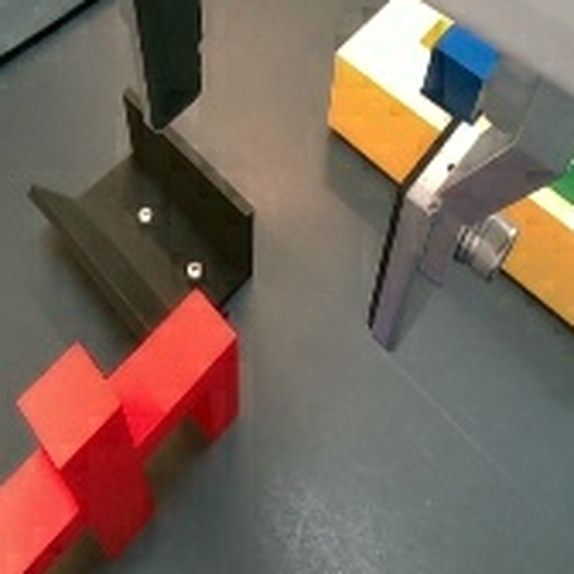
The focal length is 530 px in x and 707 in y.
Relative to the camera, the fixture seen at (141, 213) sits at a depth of 35.9cm.
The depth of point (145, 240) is 35.6cm.
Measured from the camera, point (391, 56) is 38.5cm away.
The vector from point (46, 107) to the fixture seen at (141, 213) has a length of 13.4cm.
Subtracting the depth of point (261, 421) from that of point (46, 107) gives 10.7cm.
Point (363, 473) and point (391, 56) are 21.8cm apart.
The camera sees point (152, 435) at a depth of 23.7cm.
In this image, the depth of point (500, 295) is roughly 36.5cm.
